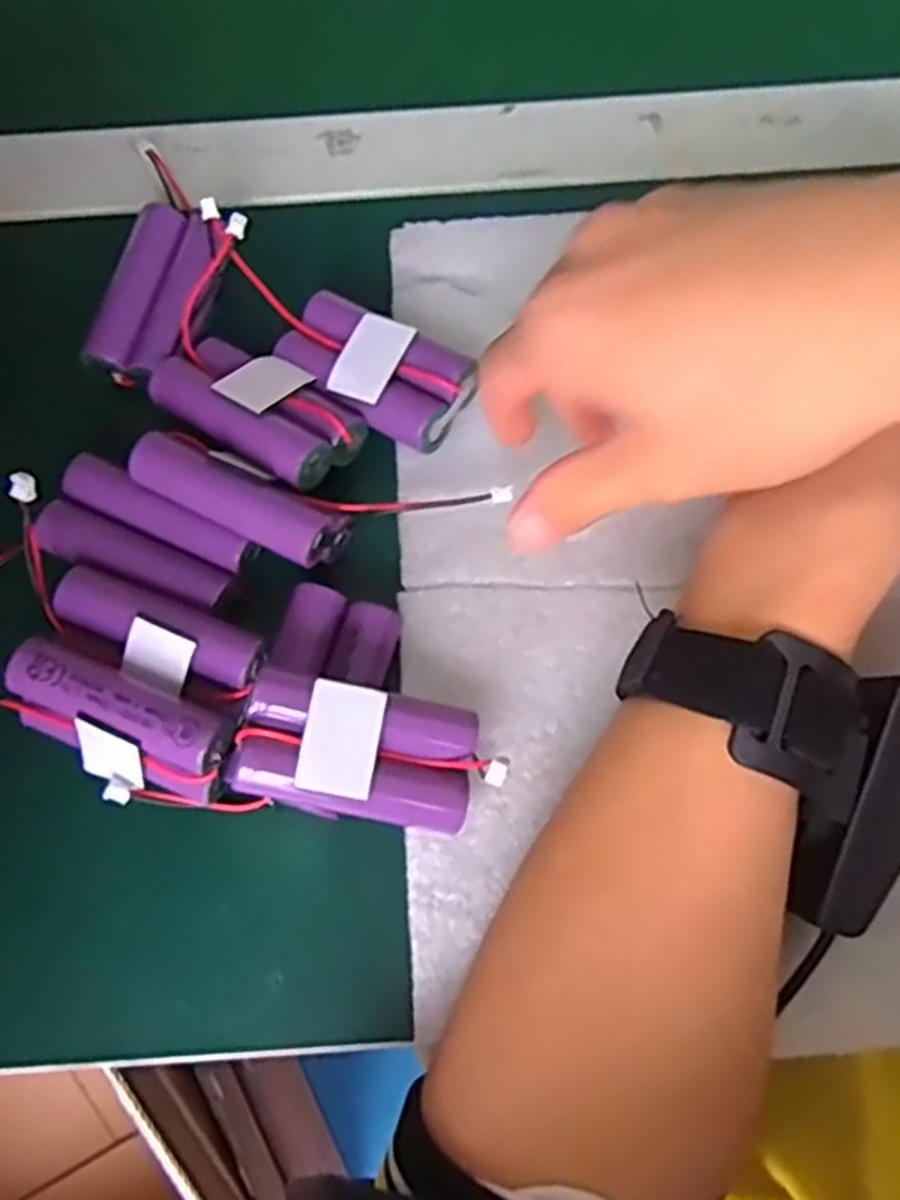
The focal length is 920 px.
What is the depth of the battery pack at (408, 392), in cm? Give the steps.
Endpoints: (285, 333), (451, 425)
True size ≈ 6.4 cm
Size in pixels = √((451 - 285)² + (425 - 333)²) = 190 px
Distance from the camera = focal length × true size / size in pixels = 920 × 6.4 / 190 = 31.0 cm
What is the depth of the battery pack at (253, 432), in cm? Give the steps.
Endpoints: (152, 369), (327, 472)
True size ≈ 6.8 cm
Size in pixels = √((327 - 152)² + (472 - 369)²) = 203 px
Distance from the camera = focal length × true size / size in pixels = 920 × 6.8 / 203 = 30.8 cm
